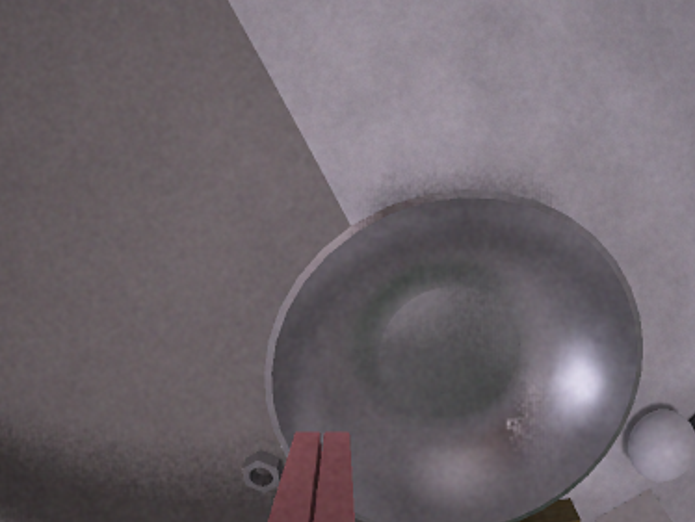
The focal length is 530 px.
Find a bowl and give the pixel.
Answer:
[459, 359]

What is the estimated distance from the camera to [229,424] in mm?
262

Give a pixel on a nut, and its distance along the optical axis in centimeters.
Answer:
[259,478], 26.6 centimeters

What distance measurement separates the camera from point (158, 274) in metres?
0.243

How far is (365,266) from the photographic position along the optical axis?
221 millimetres

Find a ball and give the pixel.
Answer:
(662,444)

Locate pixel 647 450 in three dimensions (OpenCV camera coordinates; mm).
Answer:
(154, 94, 226)

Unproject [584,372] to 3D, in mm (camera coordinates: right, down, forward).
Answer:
(113, 51, 228)

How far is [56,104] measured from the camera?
0.224m

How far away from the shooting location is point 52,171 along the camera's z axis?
0.761ft

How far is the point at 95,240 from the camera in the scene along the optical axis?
240mm

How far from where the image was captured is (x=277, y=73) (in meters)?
0.218

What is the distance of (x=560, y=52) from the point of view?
0.693 ft
